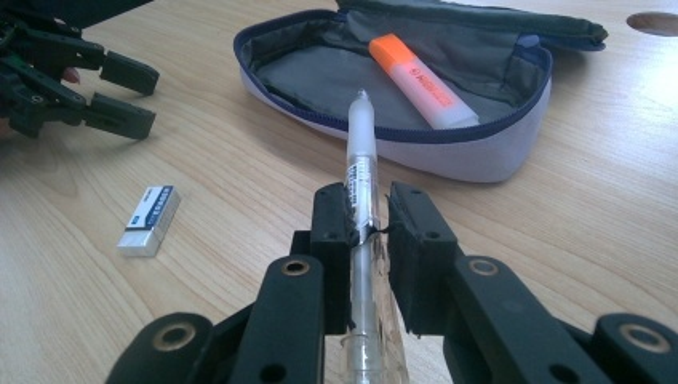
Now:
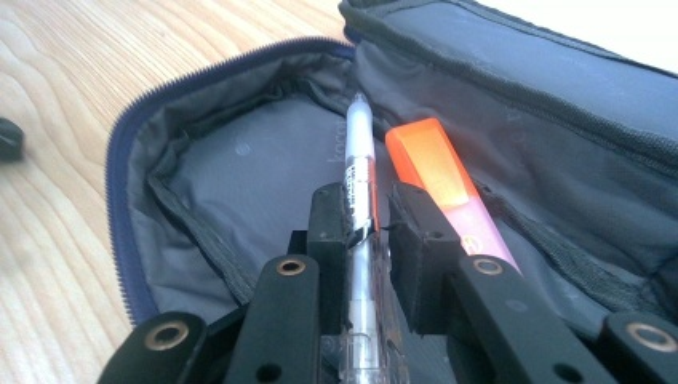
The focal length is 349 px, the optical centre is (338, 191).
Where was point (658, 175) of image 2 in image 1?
[493, 31]
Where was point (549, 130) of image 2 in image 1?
[449, 28]
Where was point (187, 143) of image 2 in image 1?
[259, 66]
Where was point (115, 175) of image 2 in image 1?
[239, 59]
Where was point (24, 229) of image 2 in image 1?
[167, 120]
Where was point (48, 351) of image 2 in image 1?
[204, 157]
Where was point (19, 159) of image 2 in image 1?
[150, 95]
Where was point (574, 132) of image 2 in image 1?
[459, 24]
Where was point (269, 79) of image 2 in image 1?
[300, 33]
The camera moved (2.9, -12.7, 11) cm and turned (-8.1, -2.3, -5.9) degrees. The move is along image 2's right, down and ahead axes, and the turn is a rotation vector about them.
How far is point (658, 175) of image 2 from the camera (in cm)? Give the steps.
Match in image 1: (493, 31)
Lens distortion: small
With the camera's turn undone = (493, 31) rotated by (8.1, 2.3, 5.9) degrees = (543, -18)
Disparity in y = -18 - 175 = -193 px
Pixels from centre = -18 - 191 = -209 px
Depth = (focal length * move down - pixels from centre * move ahead) / disparity = (349 * (-12.7) - (-209) * 11) / (-193) = (-4432.3 - (-2299)) / (-193) = -2133.3 / (-193) = 11.1 cm
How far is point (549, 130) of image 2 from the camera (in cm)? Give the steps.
Match in image 1: (449, 28)
Lens distortion: small
With the camera's turn undone = (449, 28) rotated by (8.1, 2.3, 5.9) degrees = (495, -25)
Disparity in y = -25 - 130 = -155 px
Pixels from centre = -25 - 191 = -216 px
Depth = (focal length * move down - pixels from centre * move ahead) / disparity = (349 * (-12.7) - (-216) * 11) / (-155) = (-4432.3 - (-2376)) / (-155) = -2056.3 / (-155) = 13.3 cm
